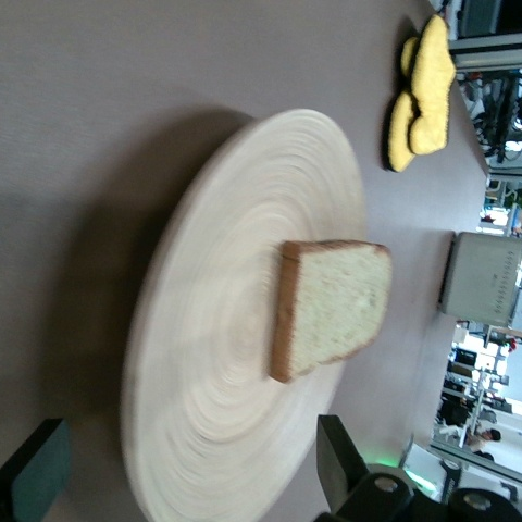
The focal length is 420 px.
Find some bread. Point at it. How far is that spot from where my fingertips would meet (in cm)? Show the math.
Where the fingertips would meet: at (194, 425), depth ≈ 16.4 cm
Bread: at (334, 282), depth ≈ 36.1 cm
Ahead = object depth - fingertip depth = 36.1 - 16.4 = 19.7 cm
Right of the fingertips ≈ 10.7 cm
Down from the fingertips ≈ -4.8 cm
Total distance = √(ahead² + right² + down²) = √(19.7² + 10.7² + (-4.8)²) = 22.9 cm
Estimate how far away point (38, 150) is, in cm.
17.3
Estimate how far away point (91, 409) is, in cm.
22.4
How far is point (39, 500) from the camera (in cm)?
12.7
